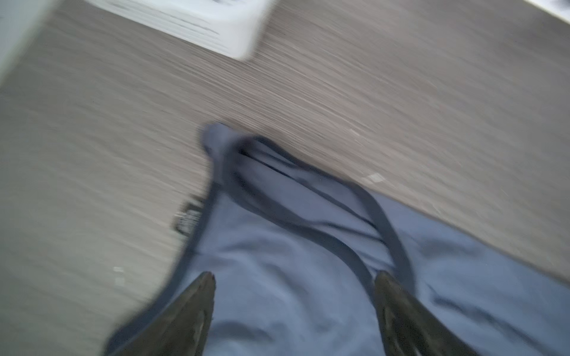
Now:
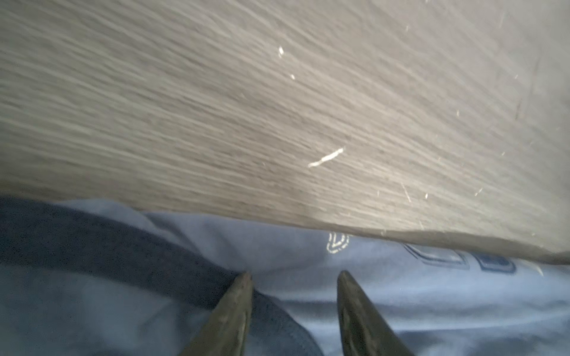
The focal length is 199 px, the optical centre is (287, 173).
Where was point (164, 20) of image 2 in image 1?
[312, 132]
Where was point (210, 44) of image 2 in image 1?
[326, 139]
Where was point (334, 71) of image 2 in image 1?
[376, 149]
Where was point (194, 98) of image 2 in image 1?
[318, 158]
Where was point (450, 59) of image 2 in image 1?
[447, 142]
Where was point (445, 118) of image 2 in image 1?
[445, 173]
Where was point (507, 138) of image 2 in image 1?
[503, 190]
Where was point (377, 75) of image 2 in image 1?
[399, 150]
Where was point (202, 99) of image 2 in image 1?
[321, 159]
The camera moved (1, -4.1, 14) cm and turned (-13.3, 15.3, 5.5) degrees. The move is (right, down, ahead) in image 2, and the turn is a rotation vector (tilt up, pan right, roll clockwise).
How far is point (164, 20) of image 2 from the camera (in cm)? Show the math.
Same point in image 1: (312, 132)
Lens distortion: small, but non-square pixels can throw off triangulation
Depth by eye ≈ 8.0 cm
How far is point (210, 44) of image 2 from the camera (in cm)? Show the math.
Same point in image 1: (326, 139)
Lens distortion: small, but non-square pixels can throw off triangulation
Depth by eye ≈ 8.7 cm
